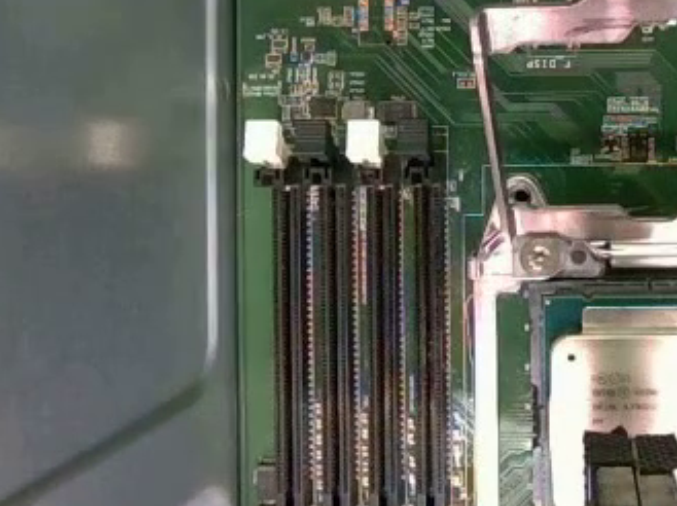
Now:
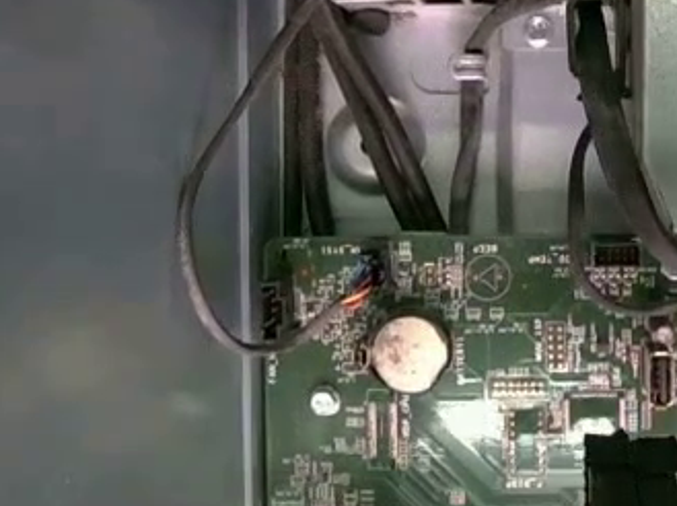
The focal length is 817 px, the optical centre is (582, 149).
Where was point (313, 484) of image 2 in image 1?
[292, 64]
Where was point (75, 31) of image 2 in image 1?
out of view
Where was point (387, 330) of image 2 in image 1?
out of view
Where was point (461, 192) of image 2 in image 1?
out of view
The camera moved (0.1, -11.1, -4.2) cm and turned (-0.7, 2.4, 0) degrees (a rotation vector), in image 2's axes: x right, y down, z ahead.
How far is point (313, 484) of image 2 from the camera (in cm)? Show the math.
Same point in image 1: (292, 64)
Lens distortion: small
Corrected for the turn = (292, 64) rotated by (0.7, -2.4, 0) degrees = (252, 52)
Parallax in y = 52 - 484 = -432 px
Pixels from centre = 52 - 149 = -97 px
Depth = (focal length * move down - pixels from centre * move ahead) / parallax = (817 * (-11.1) - (-97) * (-4.2)) / (-432) = (-9068.7 - 407.4) / (-432) = -9476.1 / (-432) = 21.9 cm
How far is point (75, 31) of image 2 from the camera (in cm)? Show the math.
Same point in image 1: out of view, so can't triangulate
Depth ~ 14.0 cm
